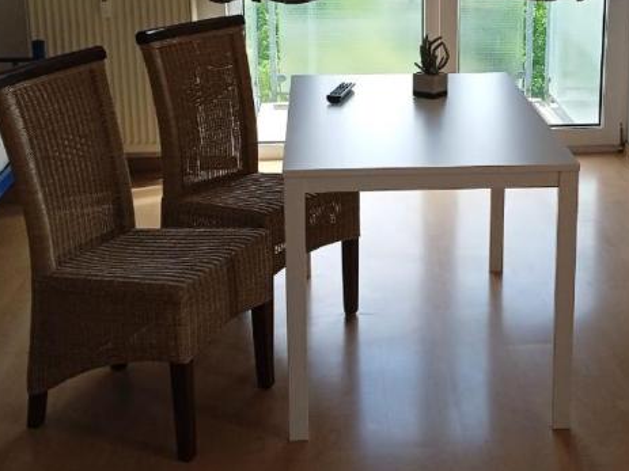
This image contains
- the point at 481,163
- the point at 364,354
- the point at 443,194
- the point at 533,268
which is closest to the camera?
the point at 481,163

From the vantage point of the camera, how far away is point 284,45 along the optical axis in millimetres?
5181

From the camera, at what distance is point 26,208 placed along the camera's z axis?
2.79m

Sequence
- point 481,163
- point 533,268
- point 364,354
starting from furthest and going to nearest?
point 533,268
point 364,354
point 481,163

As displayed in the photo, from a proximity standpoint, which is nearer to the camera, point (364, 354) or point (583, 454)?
point (583, 454)

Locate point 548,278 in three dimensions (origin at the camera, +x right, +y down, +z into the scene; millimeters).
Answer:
(789, 149, 3848)

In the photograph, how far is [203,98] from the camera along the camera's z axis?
3449mm

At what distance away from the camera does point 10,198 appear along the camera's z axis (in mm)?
4947

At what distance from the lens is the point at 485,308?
3626mm

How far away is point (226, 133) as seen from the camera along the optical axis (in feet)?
11.6

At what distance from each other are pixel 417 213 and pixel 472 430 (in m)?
1.70

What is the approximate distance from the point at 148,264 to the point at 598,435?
1.19 meters

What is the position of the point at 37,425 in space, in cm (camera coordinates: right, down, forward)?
(-68, 47, 304)

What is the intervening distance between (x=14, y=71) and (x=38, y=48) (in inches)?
74.6

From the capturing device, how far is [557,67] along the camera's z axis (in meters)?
5.23

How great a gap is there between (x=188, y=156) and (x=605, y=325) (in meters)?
1.36

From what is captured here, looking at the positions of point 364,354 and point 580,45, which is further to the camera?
point 580,45

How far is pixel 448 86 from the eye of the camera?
3.54 metres

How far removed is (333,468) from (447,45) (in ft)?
9.38

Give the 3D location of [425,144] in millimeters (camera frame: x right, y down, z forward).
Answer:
(281, -230, 2893)

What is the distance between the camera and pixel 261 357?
315 centimetres

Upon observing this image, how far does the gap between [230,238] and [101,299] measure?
39cm

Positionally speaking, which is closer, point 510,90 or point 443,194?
point 510,90
